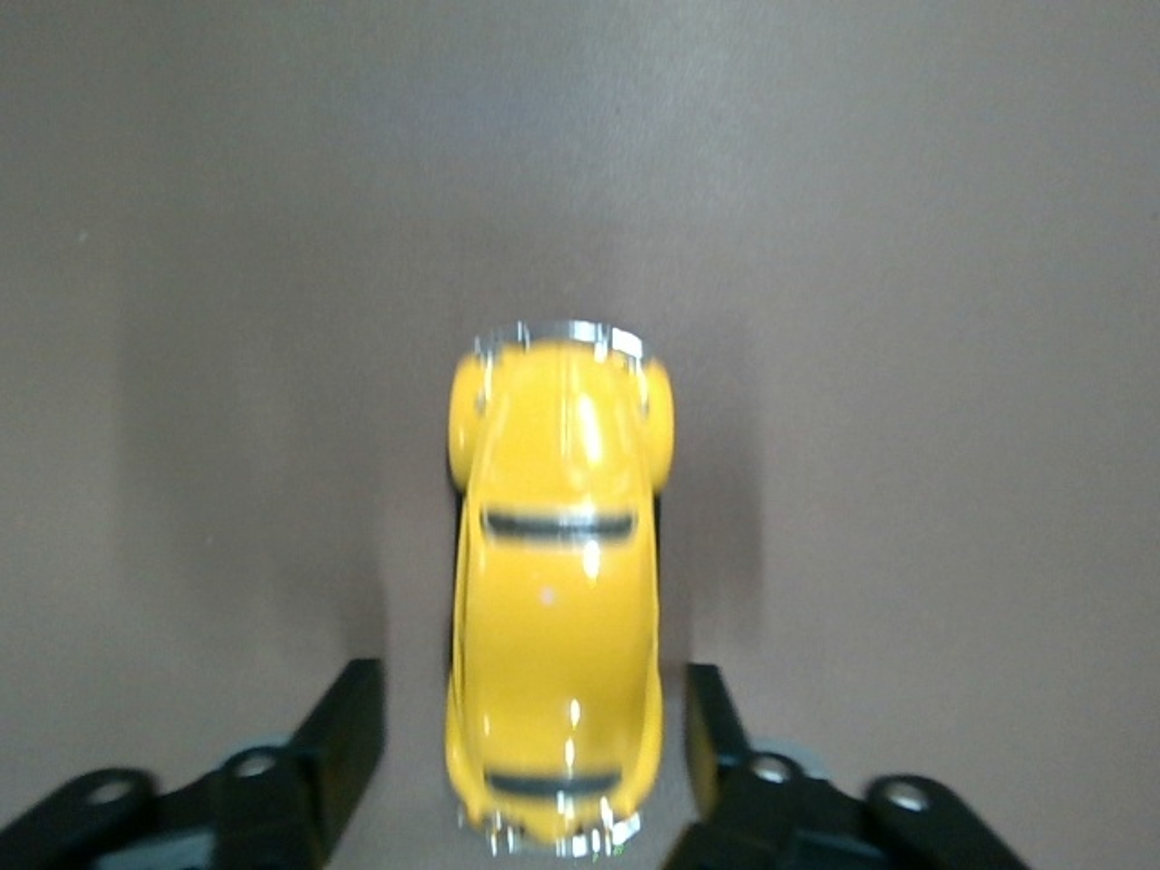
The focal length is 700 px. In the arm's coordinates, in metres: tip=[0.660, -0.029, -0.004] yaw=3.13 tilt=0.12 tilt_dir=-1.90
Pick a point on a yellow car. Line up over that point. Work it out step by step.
Yellow car: at (562, 406)
Going straight down, the gripper lands at: (538, 693)
Gap right in the image ≈ 0.006 m
Gap up in the image ≈ 0.065 m
Image right, in the arm's axes = (cos(yaw), sin(yaw)) = (cos(3.13), sin(3.13)) = (-1.000, 0.012)
Image up, in the arm's axes = (-sin(yaw), cos(yaw)) = (-0.012, -1.000)
Move = gap right × image right + gap up × image up = 0.006 × (-1.000, 0.012) + 0.065 × (-0.012, -1.000) = (-0.007, -0.065) m
New position = tip + move = (0.660, -0.029) + (-0.007, -0.065) = (0.653, -0.094) m
Distance to move = √((-0.007)² + (-0.065)²) = 0.065 m
Lined up to begin with (within 0.02 m)? 0.065 ≥ 0.02, so no
